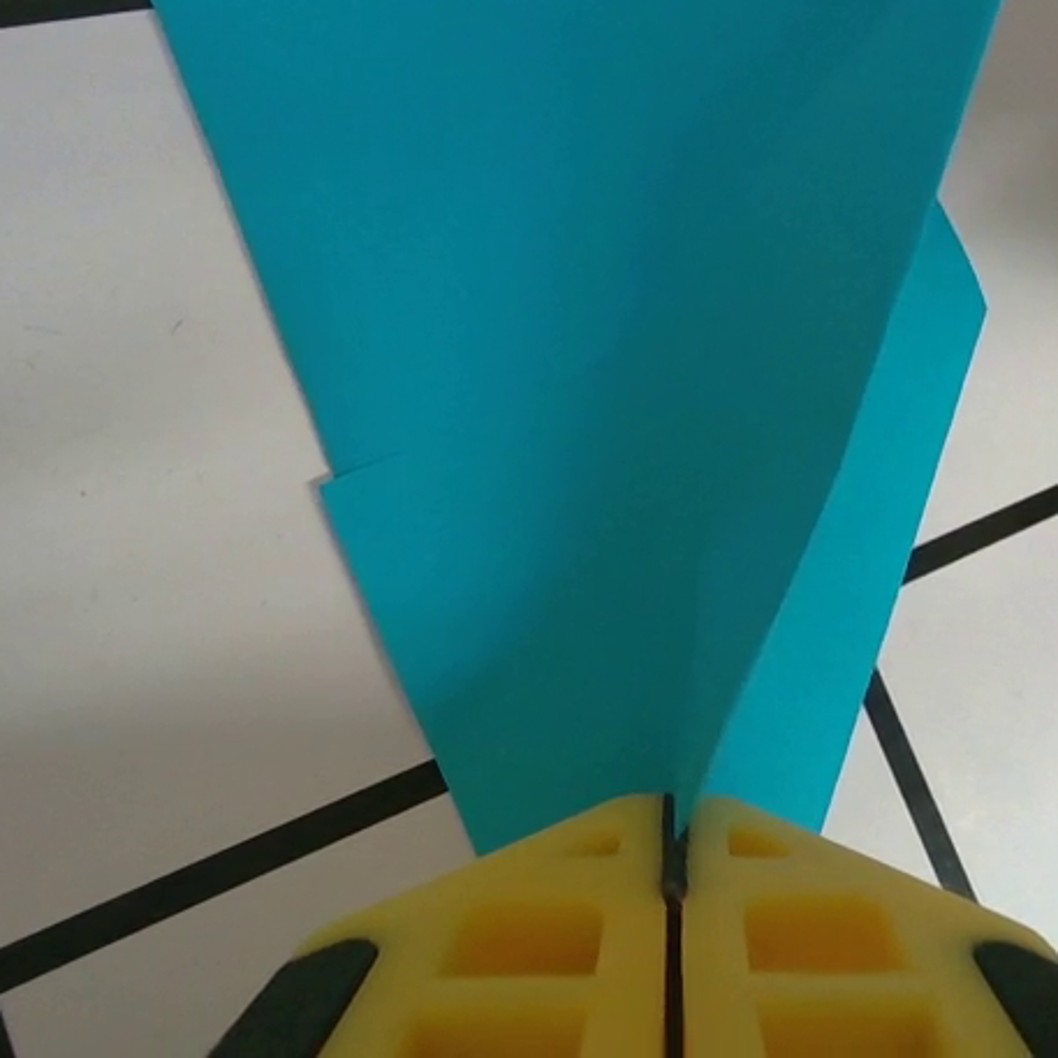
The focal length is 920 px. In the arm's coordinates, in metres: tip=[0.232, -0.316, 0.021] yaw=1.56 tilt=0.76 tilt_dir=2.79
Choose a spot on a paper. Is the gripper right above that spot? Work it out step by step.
Paper: pixel (623, 364)
Going straight down, the gripper lands at: (639, 829)
Error right in the image ~ -0.004 m
Error up in the image ~ 0.055 m
Image right, in the arm's axes = (cos(yaw), sin(yaw)) = (cos(1.56), sin(1.56)) = (0.011, 1.000)
Image up, in the arm's axes = (-sin(yaw), cos(yaw)) = (-1.000, 0.011)
Move = error right * image right + error up * image up = -0.004 * (0.011, 1.000) + 0.055 * (-1.000, 0.011) = (-0.055, -0.003) m
Target = tip + move = (0.232, -0.316) + (-0.055, -0.003) = (0.177, -0.319) m
Length of the move = sqrt((-0.055)**2 + (-0.003)**2) = 0.055 m
Lined up (within 0.02 m)? 0.055 >= 0.02, so no
